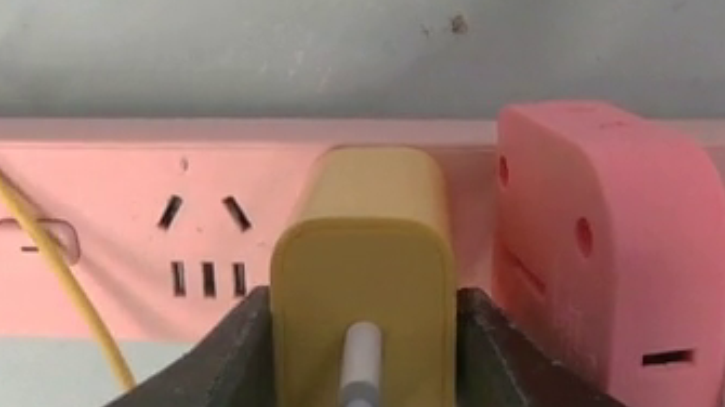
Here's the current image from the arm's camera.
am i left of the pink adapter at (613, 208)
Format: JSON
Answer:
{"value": true}
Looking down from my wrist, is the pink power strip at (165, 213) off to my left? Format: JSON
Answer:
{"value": true}
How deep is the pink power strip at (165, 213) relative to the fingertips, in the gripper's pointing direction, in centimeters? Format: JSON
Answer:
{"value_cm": 2.4}
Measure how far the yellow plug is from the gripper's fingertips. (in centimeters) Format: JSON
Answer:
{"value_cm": 2.9}
